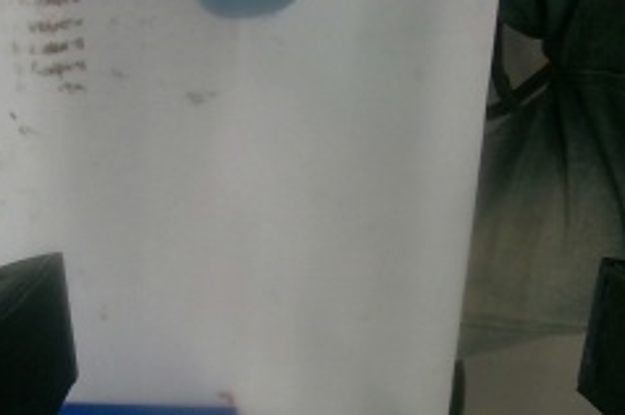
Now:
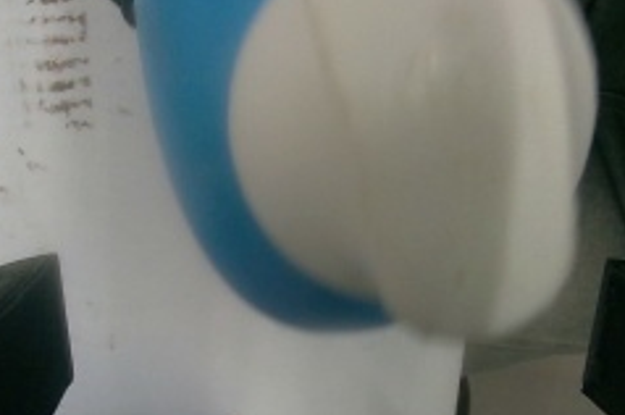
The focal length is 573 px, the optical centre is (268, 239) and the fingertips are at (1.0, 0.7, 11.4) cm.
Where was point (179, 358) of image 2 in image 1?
[173, 329]
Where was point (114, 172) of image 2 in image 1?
[107, 136]
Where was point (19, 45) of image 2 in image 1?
[12, 6]
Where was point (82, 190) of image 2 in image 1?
[75, 155]
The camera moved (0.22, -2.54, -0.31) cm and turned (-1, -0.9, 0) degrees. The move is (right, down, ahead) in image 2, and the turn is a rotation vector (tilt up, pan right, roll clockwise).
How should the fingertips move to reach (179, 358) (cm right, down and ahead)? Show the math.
Same point in image 1: (173, 329)
Lens distortion: small
With the camera's turn undone = (173, 329) rotated by (1, 0.9, 0) degrees = (182, 319)
Shift in y = 319 − 358 = -39 px
Pixels from centre = 319 − 239 = 80 px
Depth = (focal length × move down − pixels from centre × move ahead) ÷ shift = (573 × (-2.54) − 80 × (-0.31)) ÷ (-39) = (-1455.42 − (-24.8)) ÷ (-39) = -1430.62 ÷ (-39) = 36.7 cm
Right of the camera = (x − centre x) × depth ÷ focal length = (179 − 268) × 36.7 ÷ 573 = -5.7 cm
Down from the camera = (y − centre y) × depth ÷ focal length = (358 − 239) × 36.7 ÷ 573 = 7.6 cm
From the fingertips = (right, down, depth) − fingertips = (-5.7, 7.6, 36.7) − (1.0, 0.7, 11.4) = (-6.7, 6.9, 25.3) cm
Would closing now pinch that exact spot? no
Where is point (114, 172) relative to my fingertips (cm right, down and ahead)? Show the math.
Same point in image 1: (107, 136)
Lens distortion: small
With the camera's turn undone = (107, 136) rotated by (1, 0.9, 0) degrees = (116, 126)
Shift in y = 126 − 172 = -46 px
Pixels from centre = 126 − 239 = -113 px
Depth = (focal length × move down − pixels from centre × move ahead) ÷ shift = (573 × (-2.54) − (-113) × (-0.31)) ÷ (-46) = (-1455.42 − 35.03) ÷ (-46) = -1490.45 ÷ (-46) = 32.4 cm
Right of the camera = (x − centre x) × depth ÷ focal length = (114 − 268) × 32.4 ÷ 573 = -8.7 cm
Down from the camera = (y − centre y) × depth ÷ focal length = (172 − 239) × 32.4 ÷ 573 = -3.8 cm
From the fingertips = (right, down, depth) − fingertips = (-8.7, -3.8, 32.4) − (1.0, 0.7, 11.4) = (-9.7, -4.5, 21.0) cm
Would closing now pinch that exact spot? no
